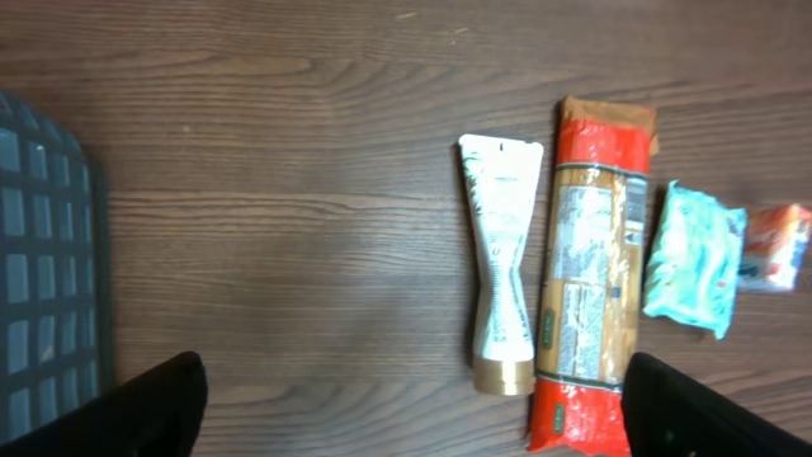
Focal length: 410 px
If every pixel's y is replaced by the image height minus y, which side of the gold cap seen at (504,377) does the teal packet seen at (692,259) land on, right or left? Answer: Right.
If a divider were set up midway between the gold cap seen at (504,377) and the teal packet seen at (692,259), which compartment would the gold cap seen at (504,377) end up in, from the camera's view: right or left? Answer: Left.
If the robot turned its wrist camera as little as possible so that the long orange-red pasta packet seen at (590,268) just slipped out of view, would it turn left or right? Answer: Left.
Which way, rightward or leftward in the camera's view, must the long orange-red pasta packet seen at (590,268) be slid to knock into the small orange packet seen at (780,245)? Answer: Rightward.
